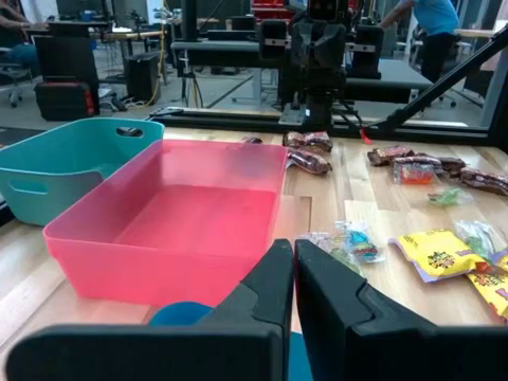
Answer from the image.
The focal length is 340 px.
Which side of the photo is the red plastic bin at (116, 247) not on, right or left?
Right.
To hold on to the part of the red plastic bin at (116, 247) with a single half-width crop, which side should I cut away, right or left?
Right.
